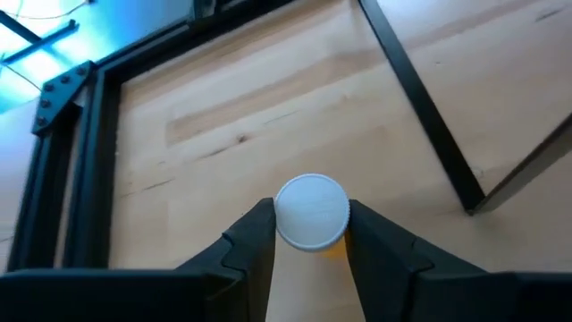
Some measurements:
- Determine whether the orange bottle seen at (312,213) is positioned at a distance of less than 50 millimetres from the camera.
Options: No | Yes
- No
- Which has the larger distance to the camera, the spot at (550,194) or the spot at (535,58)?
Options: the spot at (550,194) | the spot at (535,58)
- the spot at (535,58)
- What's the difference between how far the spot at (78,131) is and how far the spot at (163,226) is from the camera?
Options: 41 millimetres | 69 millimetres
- 69 millimetres
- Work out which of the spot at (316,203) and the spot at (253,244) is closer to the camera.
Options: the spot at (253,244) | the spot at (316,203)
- the spot at (253,244)
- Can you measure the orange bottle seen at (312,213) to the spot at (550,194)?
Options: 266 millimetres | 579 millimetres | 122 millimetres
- 122 millimetres
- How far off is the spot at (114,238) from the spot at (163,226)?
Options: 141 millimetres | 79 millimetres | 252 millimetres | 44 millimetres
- 44 millimetres
